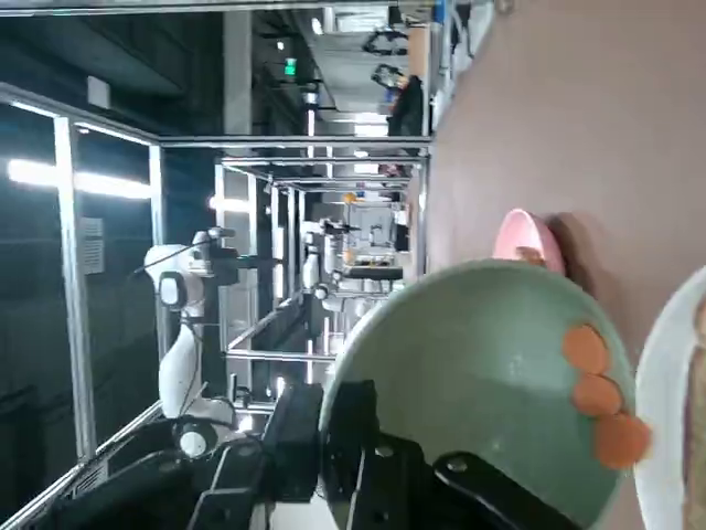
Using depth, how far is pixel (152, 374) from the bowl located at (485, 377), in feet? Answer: 13.9ft.
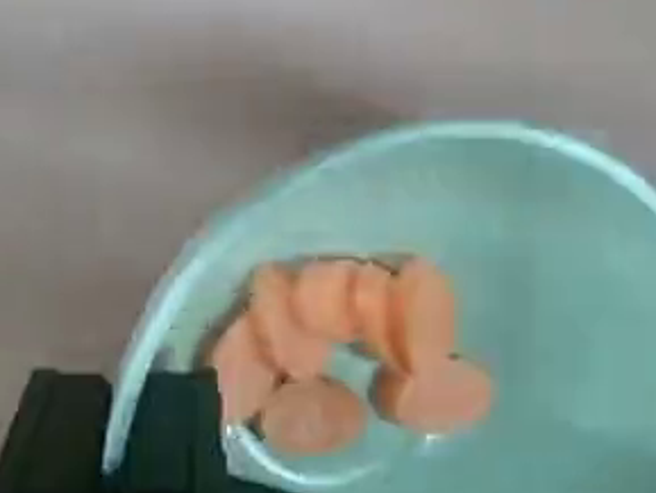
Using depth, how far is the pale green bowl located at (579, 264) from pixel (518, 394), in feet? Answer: 0.1ft.
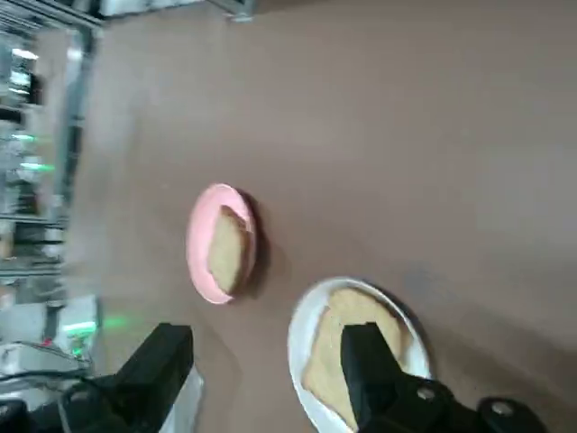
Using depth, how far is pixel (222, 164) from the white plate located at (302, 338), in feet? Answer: 1.2ft.
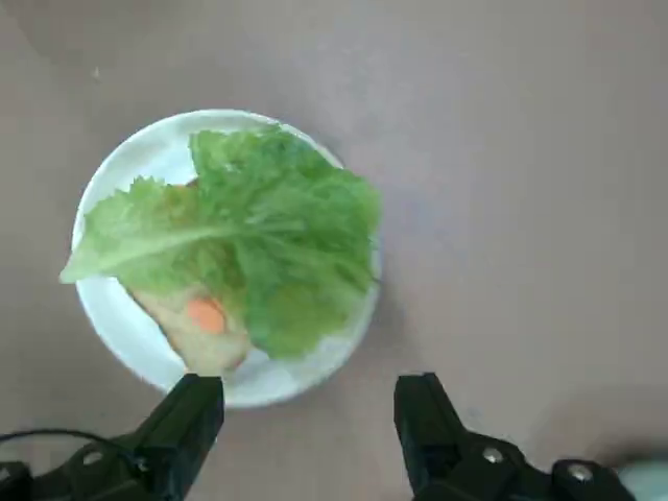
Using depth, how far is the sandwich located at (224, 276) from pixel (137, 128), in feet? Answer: 0.4ft.
